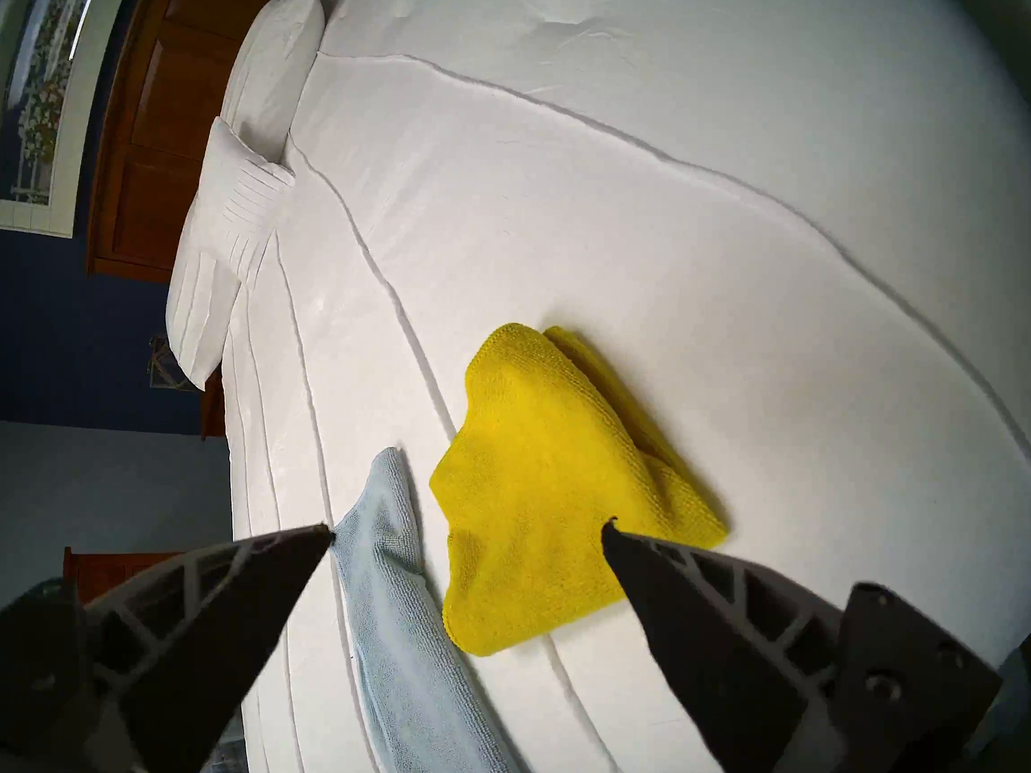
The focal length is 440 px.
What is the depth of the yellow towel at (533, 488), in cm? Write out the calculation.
Actual size ≈ 13.1 cm
Edges: (466, 370), (601, 607)
Size in pixels = √((601 - 466)² + (607 - 370)²) = 273 px
Depth = focal length × actual size / size in pixels = 440 × 13.1 / 273 = 21.1 cm
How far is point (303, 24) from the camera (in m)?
0.881
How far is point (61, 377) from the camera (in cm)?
201.3
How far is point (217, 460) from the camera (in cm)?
260.1
